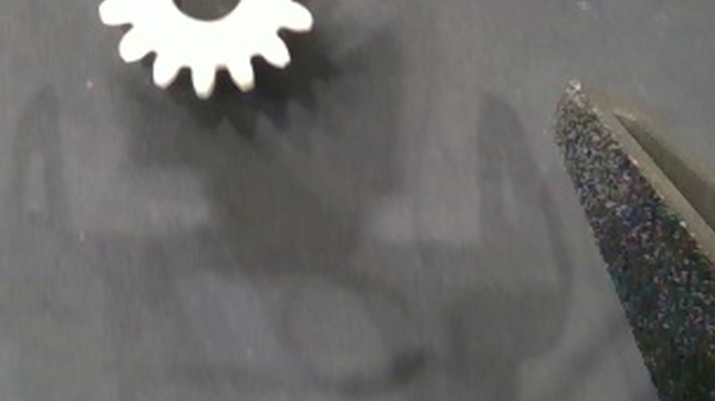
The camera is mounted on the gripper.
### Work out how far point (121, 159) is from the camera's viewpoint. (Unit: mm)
168 millimeters

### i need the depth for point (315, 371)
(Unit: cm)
18.6 centimeters

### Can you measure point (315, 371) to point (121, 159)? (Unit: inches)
2.6 inches

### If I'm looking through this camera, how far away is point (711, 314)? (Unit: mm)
97 millimeters

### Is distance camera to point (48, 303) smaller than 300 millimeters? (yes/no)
yes

